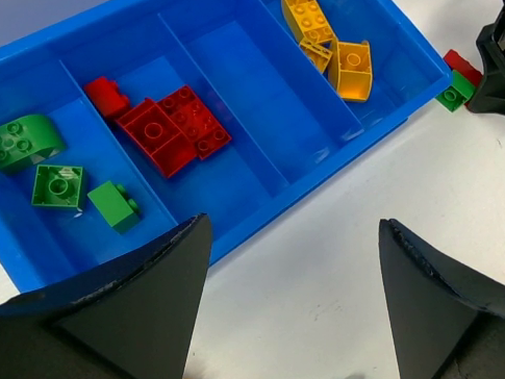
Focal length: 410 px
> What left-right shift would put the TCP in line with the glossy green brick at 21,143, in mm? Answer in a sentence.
The lateral offset of the glossy green brick at 21,143 from the gripper fingertips is 218 millimeters to the left.
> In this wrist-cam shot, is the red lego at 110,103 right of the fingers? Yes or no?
No.
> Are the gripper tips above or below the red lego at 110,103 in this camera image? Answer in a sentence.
In the camera image, the gripper tips are below the red lego at 110,103.
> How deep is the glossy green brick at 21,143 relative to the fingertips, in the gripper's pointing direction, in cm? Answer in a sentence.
Only counting the approach direction, the glossy green brick at 21,143 is forward of the fingertip plane by 13.3 centimeters.
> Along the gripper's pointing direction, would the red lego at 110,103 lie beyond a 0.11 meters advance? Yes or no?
Yes.
